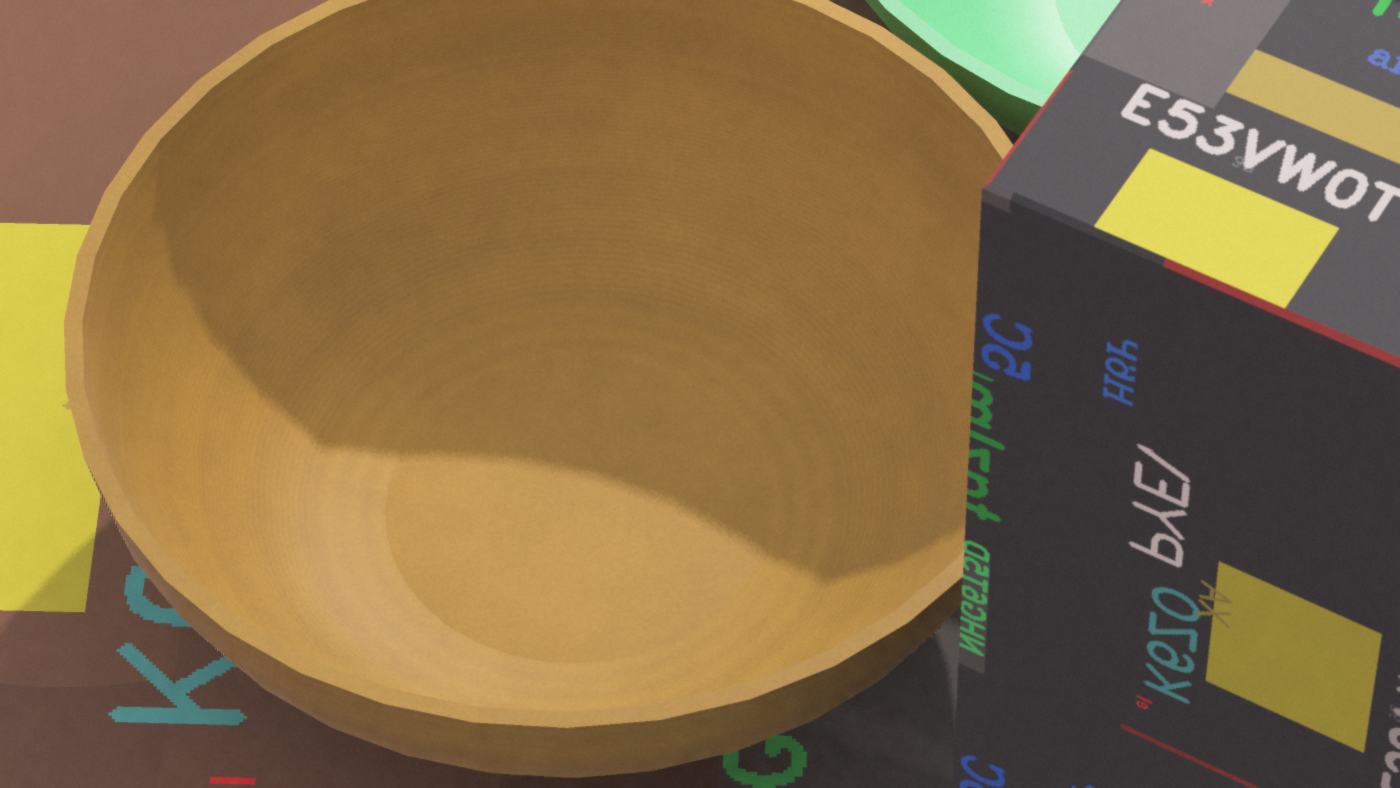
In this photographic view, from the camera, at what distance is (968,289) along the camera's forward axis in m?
0.905

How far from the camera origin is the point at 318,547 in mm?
902

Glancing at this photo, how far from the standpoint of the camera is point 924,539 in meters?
0.887

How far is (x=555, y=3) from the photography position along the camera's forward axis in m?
0.925

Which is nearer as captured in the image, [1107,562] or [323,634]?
[1107,562]

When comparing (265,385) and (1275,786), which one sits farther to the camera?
(265,385)

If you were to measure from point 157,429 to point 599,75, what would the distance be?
0.340ft

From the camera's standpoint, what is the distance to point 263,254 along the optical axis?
91.9 cm

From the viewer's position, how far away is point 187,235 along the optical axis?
2.973ft

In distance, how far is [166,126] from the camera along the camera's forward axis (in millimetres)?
896

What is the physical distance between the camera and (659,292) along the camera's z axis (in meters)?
0.935

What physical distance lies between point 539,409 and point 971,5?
0.118m

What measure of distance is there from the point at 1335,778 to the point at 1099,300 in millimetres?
86

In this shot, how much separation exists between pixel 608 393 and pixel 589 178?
0.040m

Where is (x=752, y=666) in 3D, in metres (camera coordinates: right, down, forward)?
(0.009, 0.045, 0.885)

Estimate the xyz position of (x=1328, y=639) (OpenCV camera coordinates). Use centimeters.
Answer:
(8.2, 3.2, 69.9)

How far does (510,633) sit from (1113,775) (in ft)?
0.557

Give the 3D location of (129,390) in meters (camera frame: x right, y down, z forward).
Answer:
(-0.094, -0.001, 0.887)

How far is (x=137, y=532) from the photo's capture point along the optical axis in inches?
33.17

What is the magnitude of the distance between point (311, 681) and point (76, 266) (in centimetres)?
9.3

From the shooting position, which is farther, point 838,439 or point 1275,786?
point 838,439
